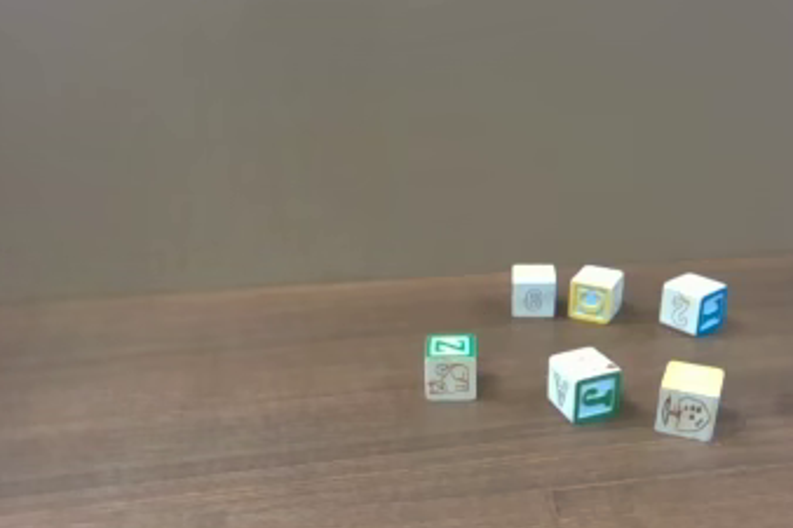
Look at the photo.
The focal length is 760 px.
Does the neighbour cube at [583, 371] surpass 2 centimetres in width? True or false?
True.
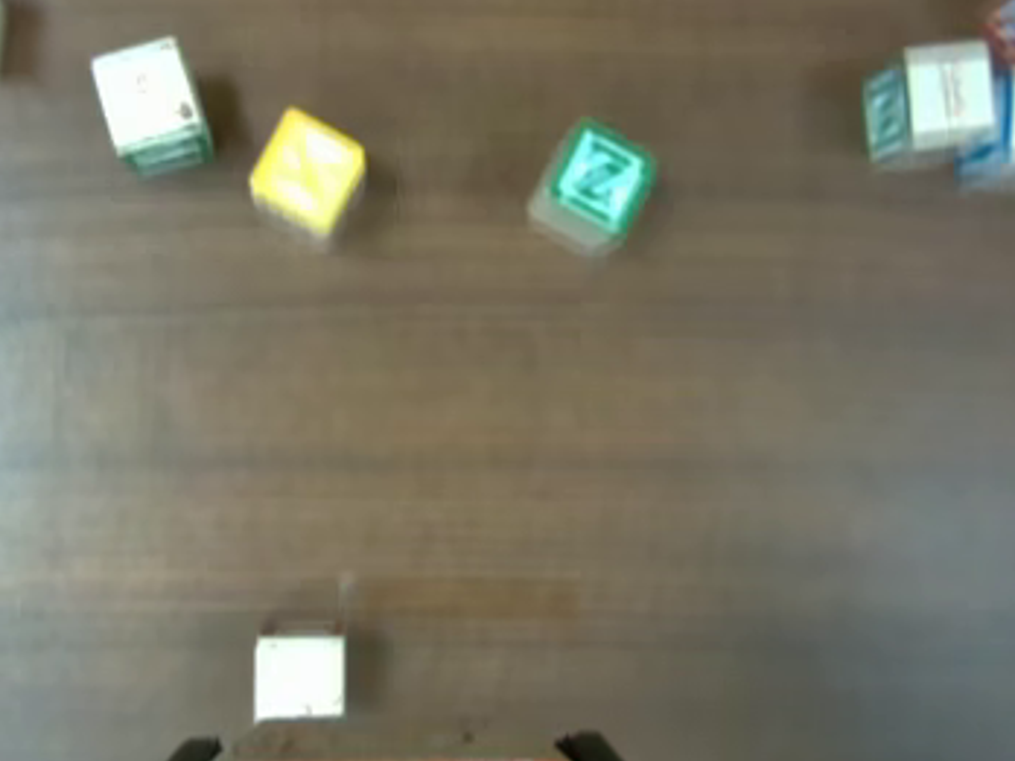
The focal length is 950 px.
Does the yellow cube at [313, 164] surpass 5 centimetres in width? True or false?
False.
